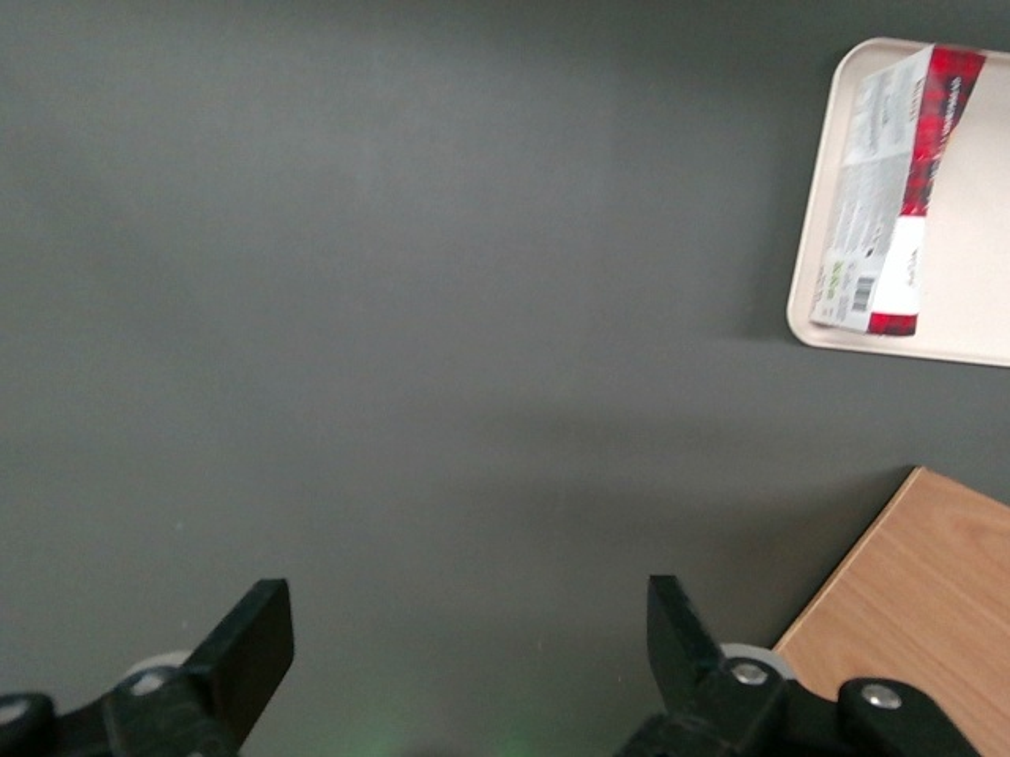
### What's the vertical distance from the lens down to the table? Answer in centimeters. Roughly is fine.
57

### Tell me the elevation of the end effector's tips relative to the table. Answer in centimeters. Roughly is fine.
42

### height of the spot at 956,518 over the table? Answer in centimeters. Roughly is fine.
8

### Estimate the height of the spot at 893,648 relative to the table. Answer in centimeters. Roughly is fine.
12

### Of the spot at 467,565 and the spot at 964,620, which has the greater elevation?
spot at 964,620

